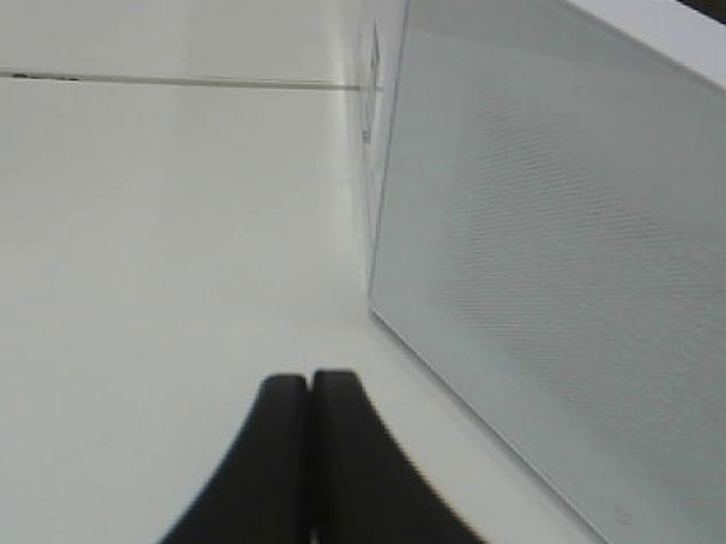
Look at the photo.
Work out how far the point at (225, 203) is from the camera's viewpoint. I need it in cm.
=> 58.0cm
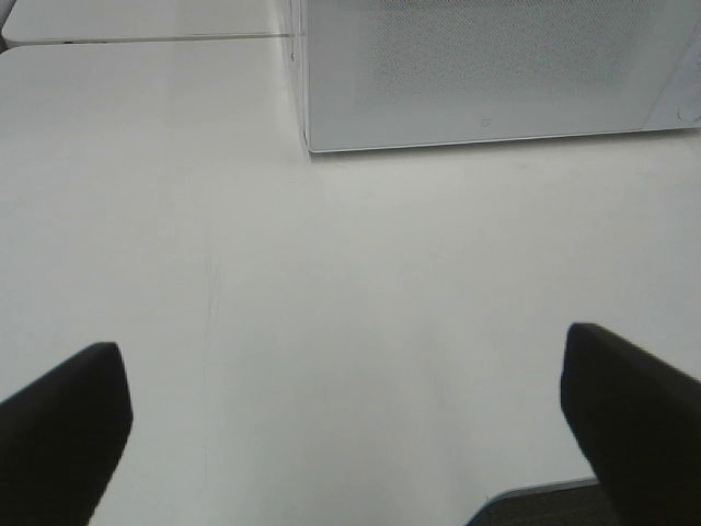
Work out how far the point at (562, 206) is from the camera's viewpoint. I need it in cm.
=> 50.3cm
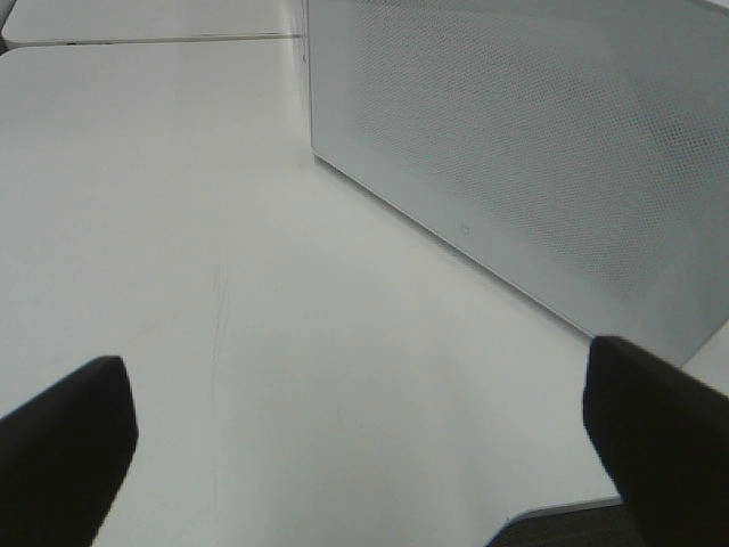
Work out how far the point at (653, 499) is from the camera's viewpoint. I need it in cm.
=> 9.9cm
